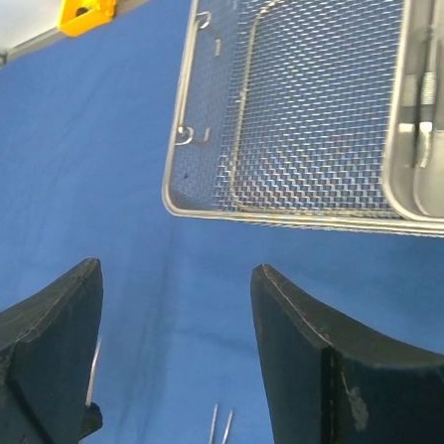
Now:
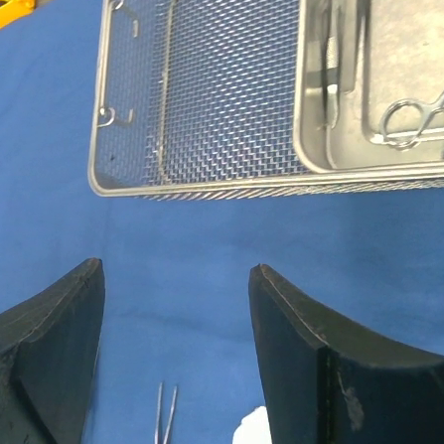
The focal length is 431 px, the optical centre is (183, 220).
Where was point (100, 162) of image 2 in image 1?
[174, 180]
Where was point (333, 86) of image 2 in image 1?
[427, 124]
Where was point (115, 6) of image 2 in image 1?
[201, 25]
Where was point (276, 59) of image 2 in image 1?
[365, 89]
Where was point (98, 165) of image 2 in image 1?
[172, 183]
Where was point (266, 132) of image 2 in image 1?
[348, 164]
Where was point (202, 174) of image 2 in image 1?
[275, 199]
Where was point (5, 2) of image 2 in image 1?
[86, 10]
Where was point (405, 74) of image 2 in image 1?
out of view
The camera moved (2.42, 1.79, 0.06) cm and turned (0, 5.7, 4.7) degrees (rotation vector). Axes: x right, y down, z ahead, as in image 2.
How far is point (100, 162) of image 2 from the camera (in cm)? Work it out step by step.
Same point in image 1: (174, 180)
Lens distortion: small
Without the rotation = (174, 180) rotated by (0, -5.7, -4.7) degrees = (128, 182)
Disparity in x = 128 - 100 = 28 px
Pixels from centre = 128 - 183 = -55 px
Depth = (focal length * move right - pixels from centre * move ahead) / disparity = (431 * 2.42 - (-55) * 0.06) / 28 = (1043.02 - (-3.3)) / 28 = 1046.32 / 28 = 37.4 cm
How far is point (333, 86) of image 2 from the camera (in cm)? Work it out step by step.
Same point in image 1: (427, 124)
Lens distortion: small
Without the rotation = (427, 124) rotated by (0, -5.7, -4.7) degrees = (365, 112)
Disparity in x = 365 - 333 = 32 px
Pixels from centre = 365 - 183 = 182 px
Depth = (focal length * move right - pixels from centre * move ahead) / disparity = (431 * 2.42 - 182 * 0.06) / 32 = (1043.02 - 10.92) / 32 = 1032.1 / 32 = 32.3 cm
